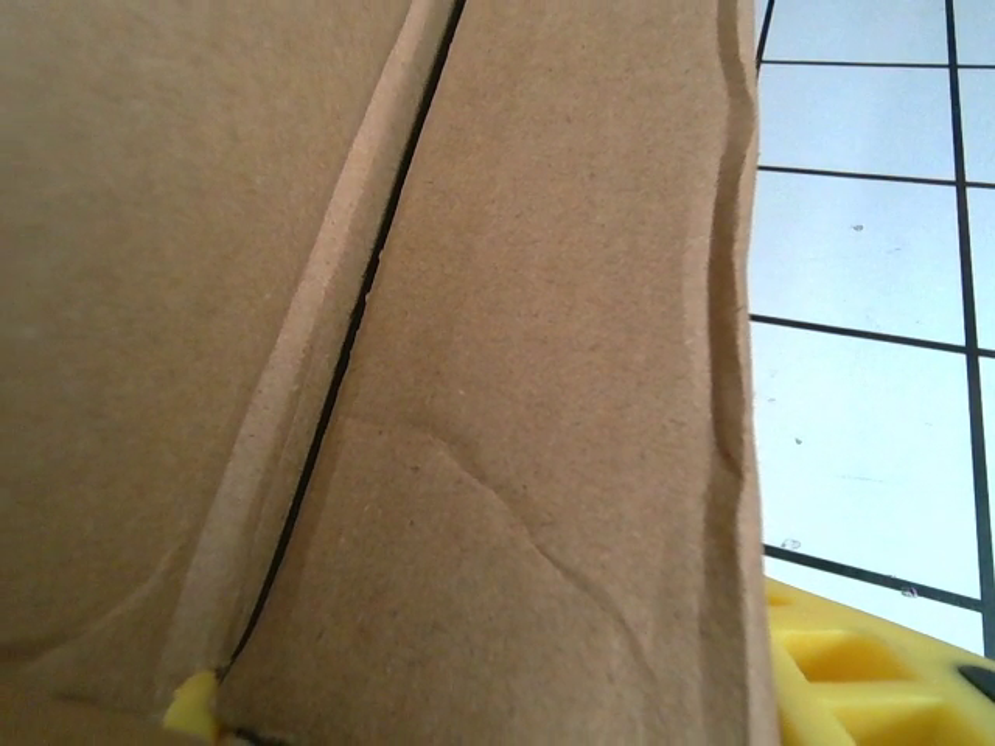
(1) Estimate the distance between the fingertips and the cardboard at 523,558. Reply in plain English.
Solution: The cardboard at 523,558 is located 4.1 centimetres from the end effector's fingertips.
